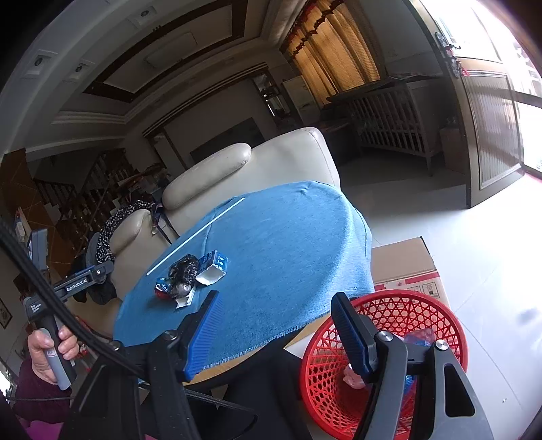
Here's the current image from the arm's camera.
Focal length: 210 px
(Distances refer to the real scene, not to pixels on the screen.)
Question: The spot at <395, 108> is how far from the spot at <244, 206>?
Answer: around 1.65 m

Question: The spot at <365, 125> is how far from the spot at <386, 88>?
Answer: around 0.70 m

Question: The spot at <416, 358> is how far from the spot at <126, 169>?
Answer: around 5.39 m

